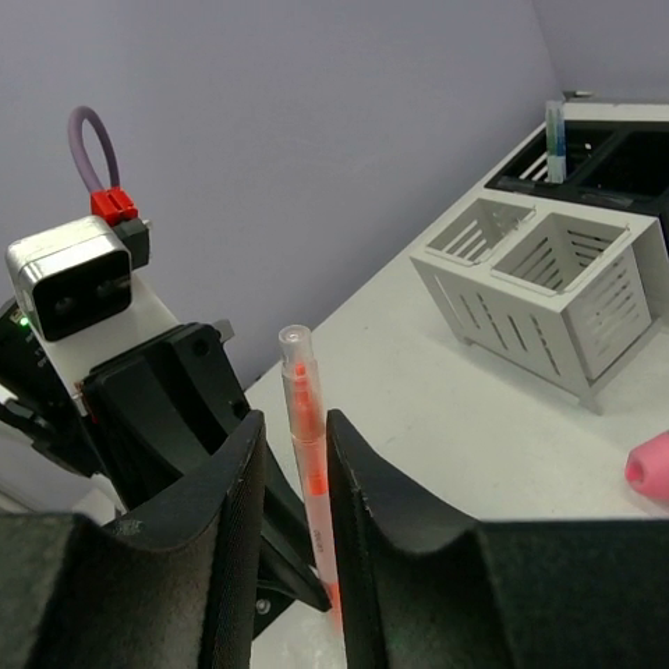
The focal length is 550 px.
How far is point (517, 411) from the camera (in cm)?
51.3
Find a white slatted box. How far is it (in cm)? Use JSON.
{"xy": [566, 298], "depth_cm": 39.6}
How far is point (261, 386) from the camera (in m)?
0.775
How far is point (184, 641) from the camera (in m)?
0.063
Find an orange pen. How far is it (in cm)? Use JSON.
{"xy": [300, 365], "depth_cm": 11.7}
